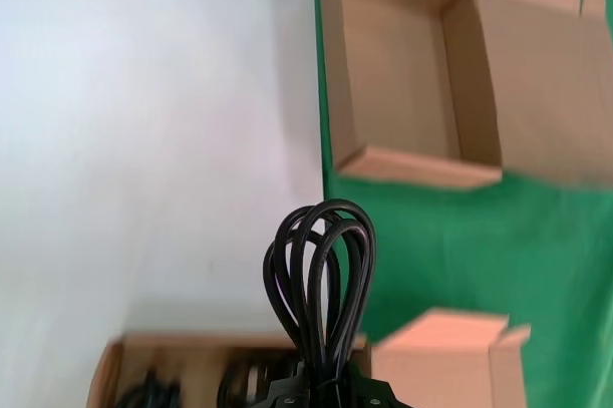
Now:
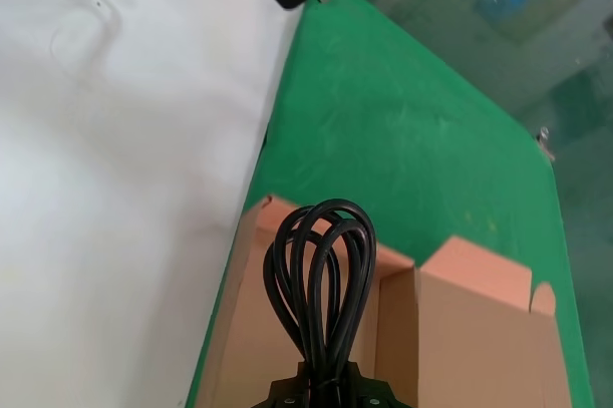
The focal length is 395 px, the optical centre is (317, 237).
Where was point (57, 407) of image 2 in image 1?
[236, 113]
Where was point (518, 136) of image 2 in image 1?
out of view
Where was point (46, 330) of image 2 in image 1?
[209, 65]
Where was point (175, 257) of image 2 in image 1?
[274, 9]
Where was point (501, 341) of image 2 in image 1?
[554, 34]
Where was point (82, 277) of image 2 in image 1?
[217, 27]
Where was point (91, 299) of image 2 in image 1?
[229, 42]
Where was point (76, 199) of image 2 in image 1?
out of view
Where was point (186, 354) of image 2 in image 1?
[305, 78]
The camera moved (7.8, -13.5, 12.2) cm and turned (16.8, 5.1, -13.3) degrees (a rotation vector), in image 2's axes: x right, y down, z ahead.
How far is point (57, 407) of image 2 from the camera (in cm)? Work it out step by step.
Same point in image 1: (236, 113)
Lens distortion: small
With the camera's turn undone = (236, 113) rotated by (-16.8, -5.1, 13.3) degrees = (221, 212)
Shift in y = 212 - 407 = -195 px
Pixels from centre = 212 - 237 = -25 px
Depth = (focal length * move down - pixels from centre * move ahead) / shift = (395 * (-13.5) - (-25) * 12.2) / (-195) = (-5332.5 - (-305)) / (-195) = -5027.5 / (-195) = 25.8 cm
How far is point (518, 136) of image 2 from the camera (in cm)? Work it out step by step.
Same point in image 1: out of view, so can't triangulate
Depth by eye: about 74.1 cm
